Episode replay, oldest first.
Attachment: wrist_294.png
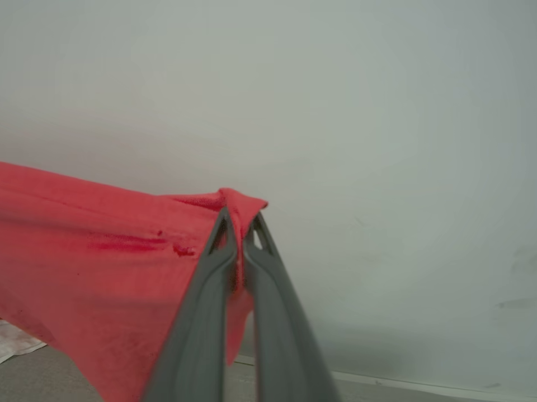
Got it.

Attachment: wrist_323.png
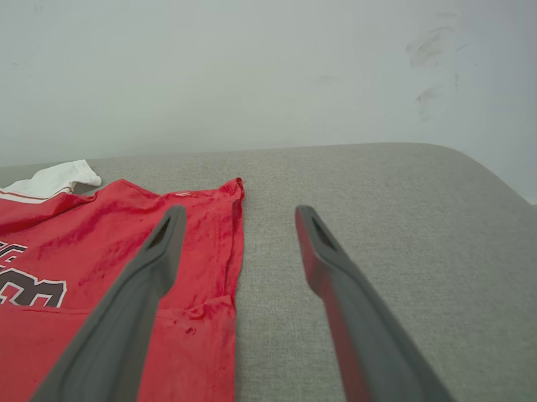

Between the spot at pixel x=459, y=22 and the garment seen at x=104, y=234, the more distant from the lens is the spot at pixel x=459, y=22.
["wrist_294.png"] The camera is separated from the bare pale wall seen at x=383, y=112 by 248 mm.
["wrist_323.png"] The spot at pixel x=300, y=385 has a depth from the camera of 181 mm.
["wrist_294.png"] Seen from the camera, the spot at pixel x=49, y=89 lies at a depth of 234 mm.
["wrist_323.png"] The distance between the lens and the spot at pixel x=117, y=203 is 296 mm.
